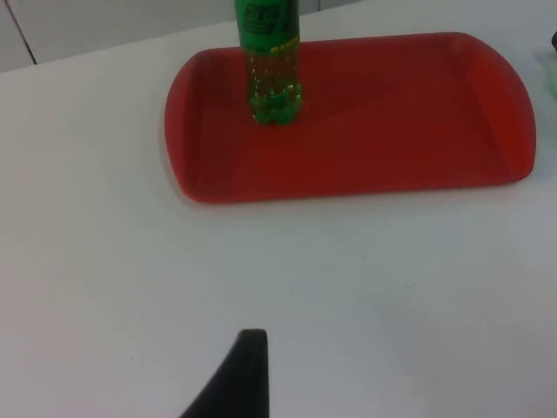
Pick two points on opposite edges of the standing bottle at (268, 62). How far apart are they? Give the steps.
Physical span ≈ 5.5 cm
Opposite edges: (244, 63), (298, 61)
Span in the image = √((298 − 244)² + (63 − 61)²) = 54 px
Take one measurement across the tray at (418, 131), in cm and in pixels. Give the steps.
Physical span ≈ 37.9 cm
Opposite edges: (164, 129), (531, 105)
Span in the image = √((531 − 164)² + (129 − 105)²) = 368 px
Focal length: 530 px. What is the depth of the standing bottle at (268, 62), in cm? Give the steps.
Distance = focal length × physical span / span in the image = 530 × 5.5 / 54 = 54.0 cm
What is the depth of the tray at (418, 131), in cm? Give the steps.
Distance = focal length × physical span / span in the image = 530 × 37.9 / 368 = 54.6 cm
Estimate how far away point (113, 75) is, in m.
0.669
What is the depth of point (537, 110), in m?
0.591
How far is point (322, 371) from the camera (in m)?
0.410
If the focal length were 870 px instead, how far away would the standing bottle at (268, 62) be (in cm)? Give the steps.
Distance = focal length × physical span / span in the image = 870 × 5.5 / 54 = 88.6 cm
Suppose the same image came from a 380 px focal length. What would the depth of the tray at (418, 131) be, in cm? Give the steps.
Distance = focal length × physical span / span in the image = 380 × 37.9 / 368 = 39.1 cm
